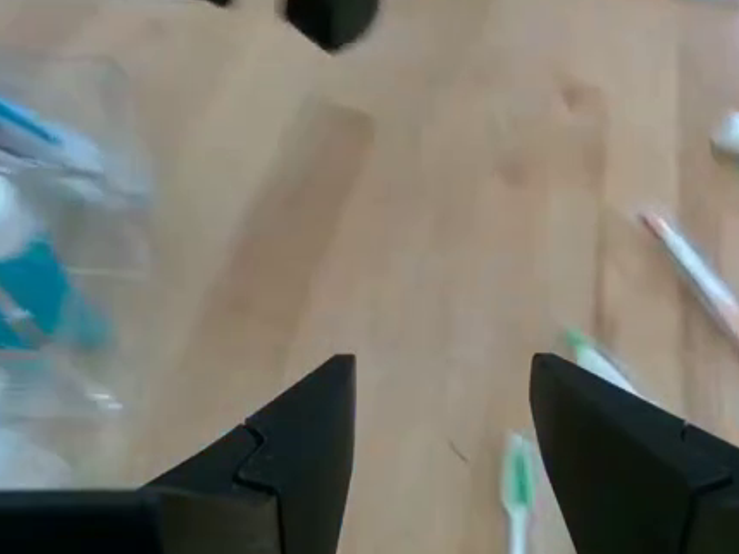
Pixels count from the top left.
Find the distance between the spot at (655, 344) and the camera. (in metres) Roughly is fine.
0.28 metres
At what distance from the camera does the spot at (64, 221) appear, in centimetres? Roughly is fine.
28 centimetres
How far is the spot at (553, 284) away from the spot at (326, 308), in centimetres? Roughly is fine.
12 centimetres
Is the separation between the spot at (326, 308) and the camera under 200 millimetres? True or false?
False
